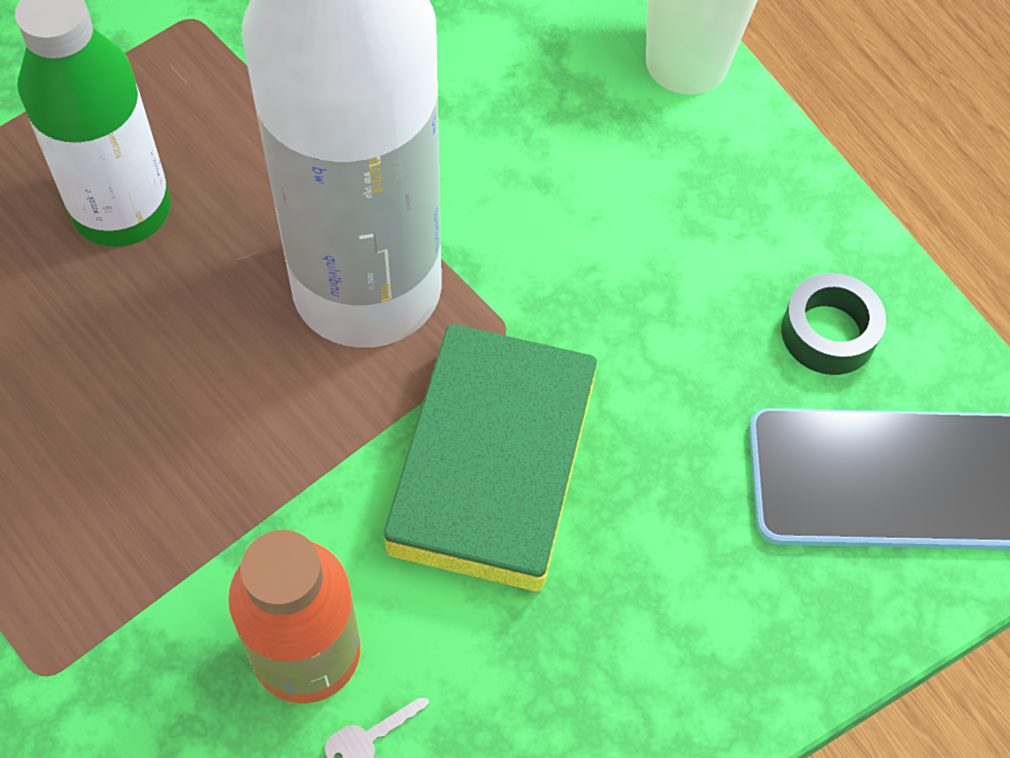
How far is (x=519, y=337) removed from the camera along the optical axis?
70.5 cm

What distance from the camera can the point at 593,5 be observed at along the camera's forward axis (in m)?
0.812

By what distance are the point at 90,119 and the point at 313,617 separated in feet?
0.834

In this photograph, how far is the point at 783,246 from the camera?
736 mm

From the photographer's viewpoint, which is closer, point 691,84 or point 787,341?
point 787,341

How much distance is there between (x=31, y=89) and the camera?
2.071 feet

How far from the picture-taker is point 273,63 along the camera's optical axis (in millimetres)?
534

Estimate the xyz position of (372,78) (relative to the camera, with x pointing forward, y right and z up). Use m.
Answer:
(0.533, -0.050, 0.113)

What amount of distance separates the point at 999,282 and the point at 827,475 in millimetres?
1133

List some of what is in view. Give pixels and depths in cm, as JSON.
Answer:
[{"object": "sponge", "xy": [491, 457], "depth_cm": 64.5}]

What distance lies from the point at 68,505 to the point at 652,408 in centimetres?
28.0

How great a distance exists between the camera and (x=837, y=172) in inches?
29.91

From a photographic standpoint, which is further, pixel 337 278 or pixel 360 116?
pixel 337 278

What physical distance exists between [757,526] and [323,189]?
252mm

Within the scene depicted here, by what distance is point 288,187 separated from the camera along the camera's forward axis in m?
0.597

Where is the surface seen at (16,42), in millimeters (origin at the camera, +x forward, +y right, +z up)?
(787, -272, 187)

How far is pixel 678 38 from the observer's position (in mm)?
741

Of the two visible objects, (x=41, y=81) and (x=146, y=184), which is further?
(x=146, y=184)
